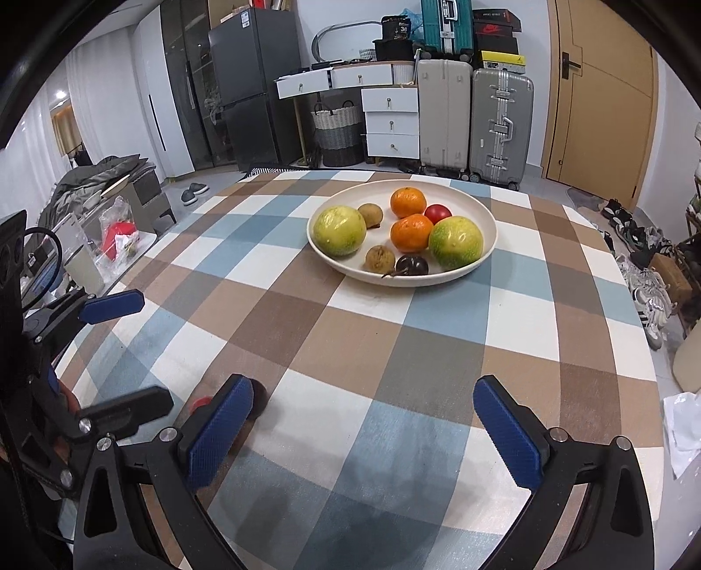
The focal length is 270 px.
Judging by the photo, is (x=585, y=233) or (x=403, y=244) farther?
(x=585, y=233)

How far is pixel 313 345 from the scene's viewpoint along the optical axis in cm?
19.9

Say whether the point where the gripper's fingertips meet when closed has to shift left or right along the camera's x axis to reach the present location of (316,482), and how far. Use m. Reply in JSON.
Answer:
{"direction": "left", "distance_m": 0.029}

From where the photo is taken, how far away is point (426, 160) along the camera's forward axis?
4.795ft

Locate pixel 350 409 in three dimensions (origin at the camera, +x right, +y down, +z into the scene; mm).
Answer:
(-8, 67, 163)

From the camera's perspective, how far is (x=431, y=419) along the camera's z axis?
0.15 meters

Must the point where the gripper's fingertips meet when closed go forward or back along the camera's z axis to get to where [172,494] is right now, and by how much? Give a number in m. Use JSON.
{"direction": "back", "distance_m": 0.089}

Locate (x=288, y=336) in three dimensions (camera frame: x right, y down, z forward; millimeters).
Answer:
(-60, 26, 207)

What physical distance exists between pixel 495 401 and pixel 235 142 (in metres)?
2.49

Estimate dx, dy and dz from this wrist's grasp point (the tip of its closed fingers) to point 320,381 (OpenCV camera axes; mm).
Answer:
(-31, 17, 49)

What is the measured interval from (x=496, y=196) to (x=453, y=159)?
1.30m

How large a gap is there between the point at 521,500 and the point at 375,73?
1784mm

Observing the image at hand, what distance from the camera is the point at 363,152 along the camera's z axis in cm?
169.7

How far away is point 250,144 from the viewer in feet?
5.82

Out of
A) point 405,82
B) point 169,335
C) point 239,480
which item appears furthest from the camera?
point 405,82

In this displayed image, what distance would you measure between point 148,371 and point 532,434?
0.935ft

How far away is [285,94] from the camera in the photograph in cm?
136.5

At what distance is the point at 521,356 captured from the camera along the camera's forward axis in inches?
6.81

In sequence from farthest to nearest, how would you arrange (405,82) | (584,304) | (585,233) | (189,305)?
(405,82) → (585,233) → (189,305) → (584,304)

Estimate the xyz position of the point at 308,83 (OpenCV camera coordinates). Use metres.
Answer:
(-0.349, -1.397, 1.260)

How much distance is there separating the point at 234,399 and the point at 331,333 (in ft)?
0.38

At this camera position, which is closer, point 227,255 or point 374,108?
point 227,255

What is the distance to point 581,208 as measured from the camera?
122.6cm

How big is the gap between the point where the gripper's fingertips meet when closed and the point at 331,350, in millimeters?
70

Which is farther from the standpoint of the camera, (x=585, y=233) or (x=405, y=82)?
(x=405, y=82)

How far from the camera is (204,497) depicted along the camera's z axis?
11.9 cm

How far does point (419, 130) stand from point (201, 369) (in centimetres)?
165.0
